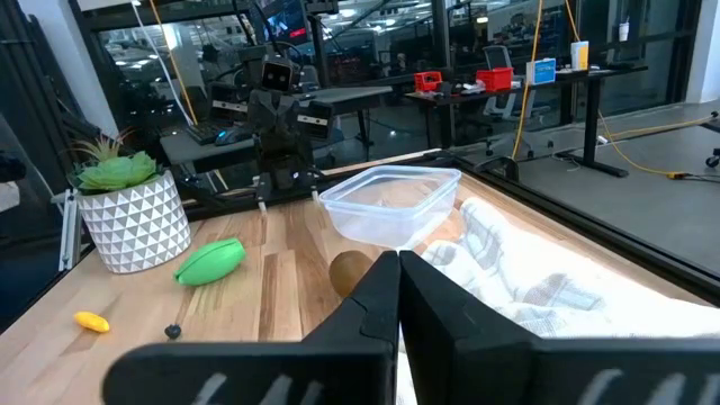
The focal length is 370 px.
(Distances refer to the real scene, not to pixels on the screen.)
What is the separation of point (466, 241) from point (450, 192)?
0.14 meters

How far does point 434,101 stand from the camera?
8.039ft

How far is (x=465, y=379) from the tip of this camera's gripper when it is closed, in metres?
0.06

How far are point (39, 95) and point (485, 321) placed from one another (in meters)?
0.80

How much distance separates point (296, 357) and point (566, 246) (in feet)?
1.58

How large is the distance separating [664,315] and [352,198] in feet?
1.41

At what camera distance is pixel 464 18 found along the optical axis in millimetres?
3572

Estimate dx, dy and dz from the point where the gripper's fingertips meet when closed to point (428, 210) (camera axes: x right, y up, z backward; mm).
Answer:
(71, 7, -378)

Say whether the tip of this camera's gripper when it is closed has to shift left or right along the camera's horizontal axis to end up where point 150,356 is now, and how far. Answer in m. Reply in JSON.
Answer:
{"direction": "left", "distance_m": 0.031}

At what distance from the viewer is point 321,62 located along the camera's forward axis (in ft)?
5.59

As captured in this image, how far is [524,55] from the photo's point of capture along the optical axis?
3734mm

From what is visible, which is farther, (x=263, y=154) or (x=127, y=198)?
(x=263, y=154)

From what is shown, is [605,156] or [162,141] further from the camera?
[605,156]

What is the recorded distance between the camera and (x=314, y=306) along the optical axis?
404 millimetres

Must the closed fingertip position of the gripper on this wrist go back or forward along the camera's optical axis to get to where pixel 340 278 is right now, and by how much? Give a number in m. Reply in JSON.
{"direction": "forward", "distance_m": 0.285}

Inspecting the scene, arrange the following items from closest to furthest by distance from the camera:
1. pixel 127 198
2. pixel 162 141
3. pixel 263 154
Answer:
pixel 127 198
pixel 263 154
pixel 162 141

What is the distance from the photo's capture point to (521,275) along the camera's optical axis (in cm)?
33.4

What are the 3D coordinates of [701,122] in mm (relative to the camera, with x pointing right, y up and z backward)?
(3290, 793, -3555)

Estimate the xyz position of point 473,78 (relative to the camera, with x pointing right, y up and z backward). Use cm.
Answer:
(79.1, 93.1, -271.9)

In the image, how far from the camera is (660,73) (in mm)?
4029

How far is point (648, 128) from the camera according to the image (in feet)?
11.76

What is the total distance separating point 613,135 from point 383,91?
10.790 ft

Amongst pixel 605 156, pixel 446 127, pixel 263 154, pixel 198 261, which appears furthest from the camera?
pixel 446 127

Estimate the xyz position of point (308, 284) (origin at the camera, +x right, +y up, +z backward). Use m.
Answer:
(-0.073, -0.101, -0.452)

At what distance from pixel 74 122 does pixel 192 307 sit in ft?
1.42

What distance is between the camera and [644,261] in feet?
1.27

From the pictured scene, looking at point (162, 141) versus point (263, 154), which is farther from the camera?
point (162, 141)
